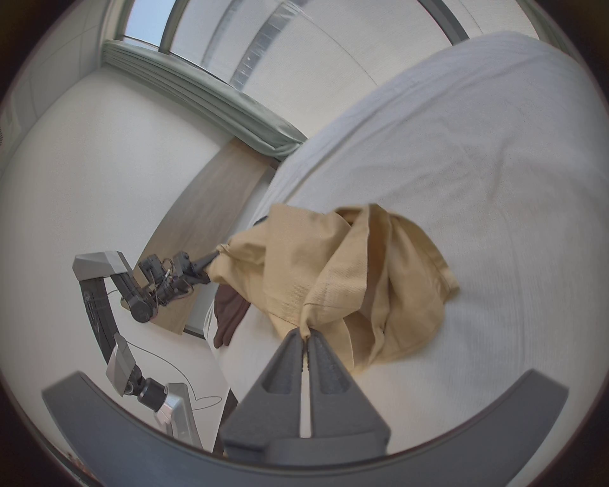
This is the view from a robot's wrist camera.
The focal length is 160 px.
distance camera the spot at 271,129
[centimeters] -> I'd say 109.4 cm.
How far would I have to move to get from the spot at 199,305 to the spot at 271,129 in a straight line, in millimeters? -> Close to 1313 mm.
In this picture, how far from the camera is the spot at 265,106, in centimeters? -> Roughly 104.6 cm.
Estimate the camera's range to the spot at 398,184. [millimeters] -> It's about 251 mm away.
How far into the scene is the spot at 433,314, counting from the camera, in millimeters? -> Somewhere near 114 mm.
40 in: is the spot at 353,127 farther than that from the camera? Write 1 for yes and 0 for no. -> 0
